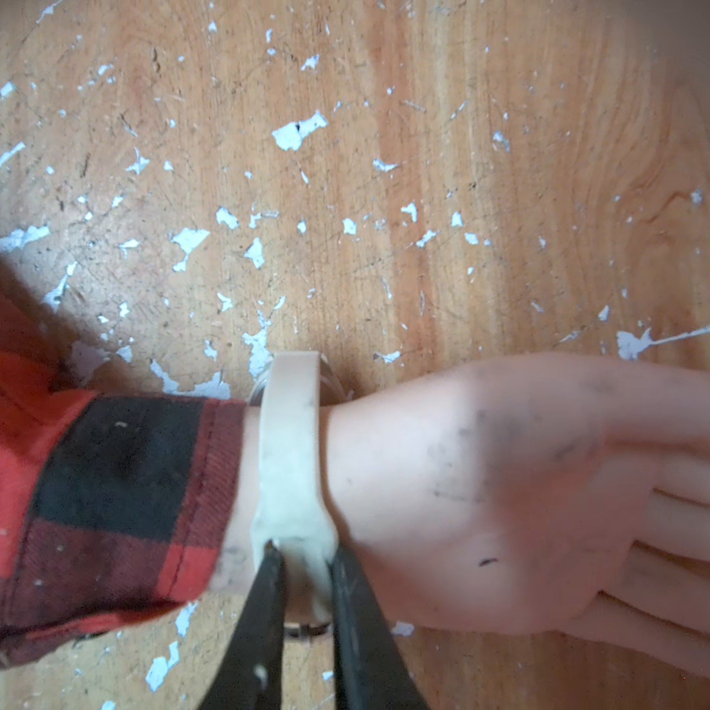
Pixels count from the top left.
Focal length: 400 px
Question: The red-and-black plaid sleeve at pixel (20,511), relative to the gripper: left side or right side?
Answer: left

